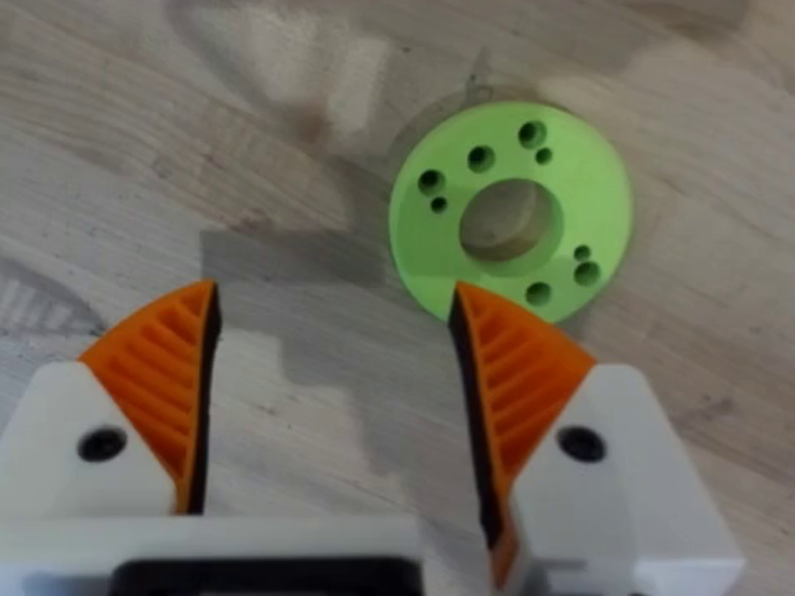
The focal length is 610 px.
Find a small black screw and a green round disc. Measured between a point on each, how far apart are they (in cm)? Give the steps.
Small black screw: at (581, 444), depth ≈ 10.2 cm
Green round disc: at (514, 143), depth ≈ 21.4 cm
Gap in the image plane ≈ 8.0 cm
Depth gap = 21.4 − 10.2 = 11.2 cm
Total distance = √(gap in the image plane² + depth gap²) = √(8.0² + 11.2²) = 13.8 cm
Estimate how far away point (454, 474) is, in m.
0.290
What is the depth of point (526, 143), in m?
0.218
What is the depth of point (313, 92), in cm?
22.8
